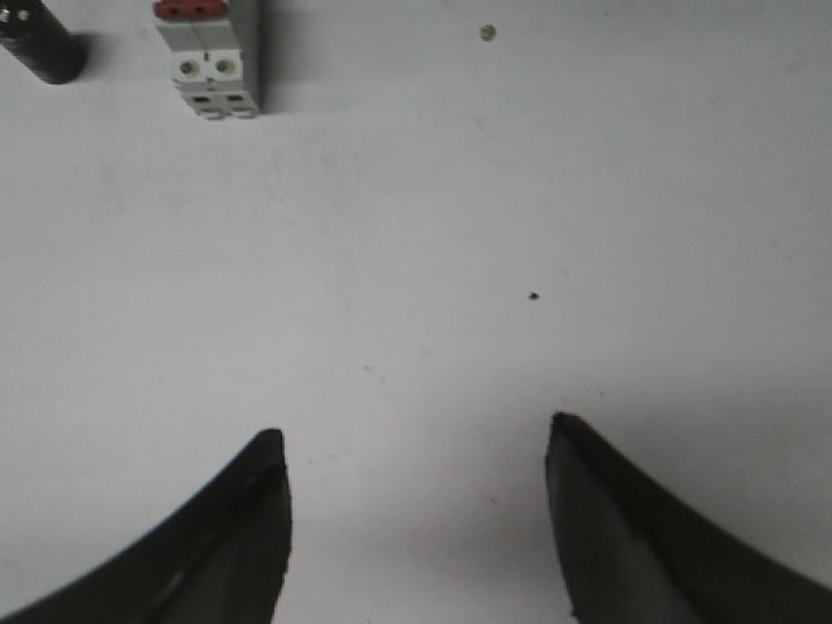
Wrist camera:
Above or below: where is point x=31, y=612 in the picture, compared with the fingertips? Point x=31, y=612 appears below the fingertips in the picture.
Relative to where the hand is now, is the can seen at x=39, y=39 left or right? Hmm, left.
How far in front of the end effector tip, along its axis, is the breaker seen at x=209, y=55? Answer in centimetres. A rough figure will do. The breaker seen at x=209, y=55: 25cm.
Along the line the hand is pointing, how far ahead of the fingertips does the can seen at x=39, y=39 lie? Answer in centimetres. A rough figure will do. 26cm.
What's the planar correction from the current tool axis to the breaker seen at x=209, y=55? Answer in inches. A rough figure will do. The in-plane displacement from the gripper axis to the breaker seen at x=209, y=55 amounts to 4in left and 3in up.
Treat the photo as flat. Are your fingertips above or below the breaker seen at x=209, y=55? In the photo, the fingertips are below the breaker seen at x=209, y=55.
